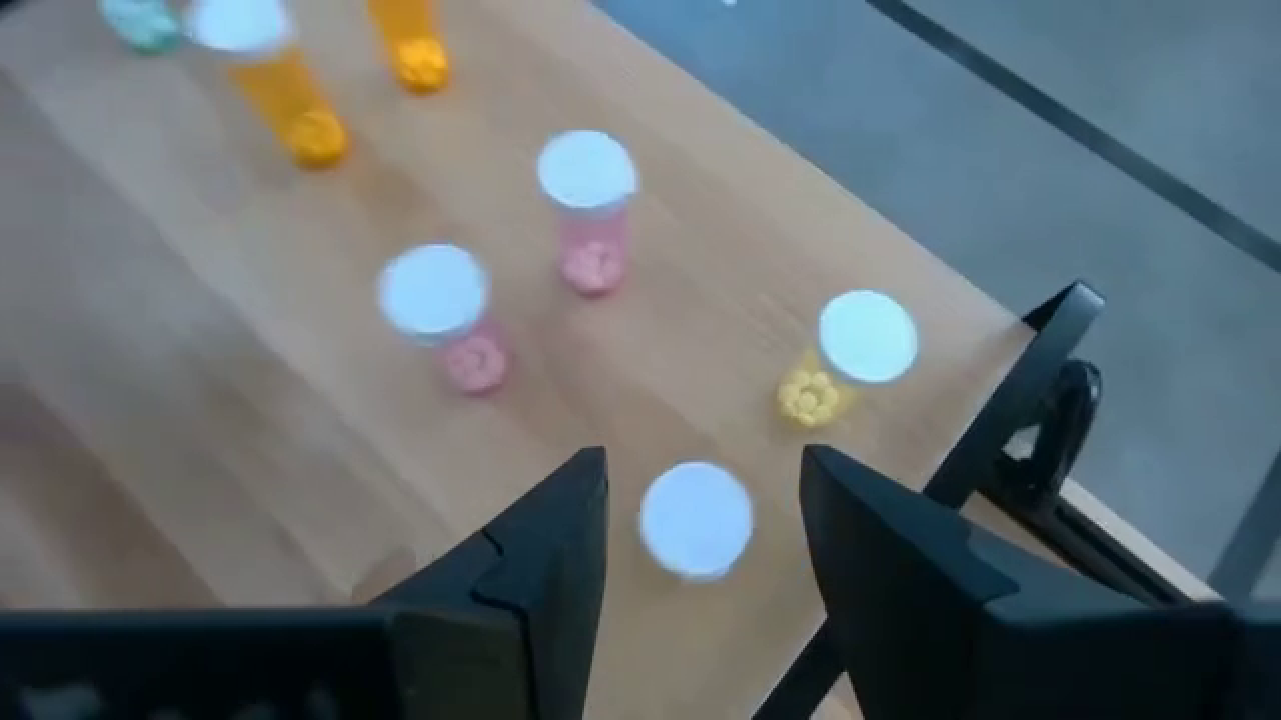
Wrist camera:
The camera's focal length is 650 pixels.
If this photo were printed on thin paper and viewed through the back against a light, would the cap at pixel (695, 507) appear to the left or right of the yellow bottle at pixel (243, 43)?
Left
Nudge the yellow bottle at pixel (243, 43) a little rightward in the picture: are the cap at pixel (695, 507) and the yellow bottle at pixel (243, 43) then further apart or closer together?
Closer together
